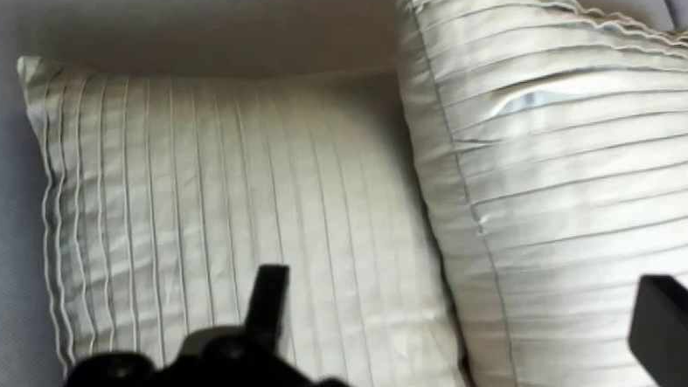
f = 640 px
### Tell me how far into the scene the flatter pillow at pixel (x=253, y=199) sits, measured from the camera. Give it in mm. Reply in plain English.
Measured from the camera, the flatter pillow at pixel (x=253, y=199) is 334 millimetres away.

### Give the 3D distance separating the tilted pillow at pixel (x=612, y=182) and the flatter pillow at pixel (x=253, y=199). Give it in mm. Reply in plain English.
From the tilted pillow at pixel (x=612, y=182) to the flatter pillow at pixel (x=253, y=199) it is 177 millimetres.

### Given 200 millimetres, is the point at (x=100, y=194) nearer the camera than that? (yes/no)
No

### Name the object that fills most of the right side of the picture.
It is an off-white pillow with pleated ridges.

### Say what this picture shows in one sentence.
A close view of two pleated, off-white pillows on a grey surface, with parts of a black gripper in the foreground.

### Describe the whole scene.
Two pale, off-white pillows with rows of pleated ridges rest side by side against a grey surface. The ridges run roughly up and down on the left pillow and closer to sideways on the right one, which is brightly lit. Dark gripper parts show along the bottom and at the right edge.

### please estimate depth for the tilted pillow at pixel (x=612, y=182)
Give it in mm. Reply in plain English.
The scene depth at the tilted pillow at pixel (x=612, y=182) is 311 millimetres.

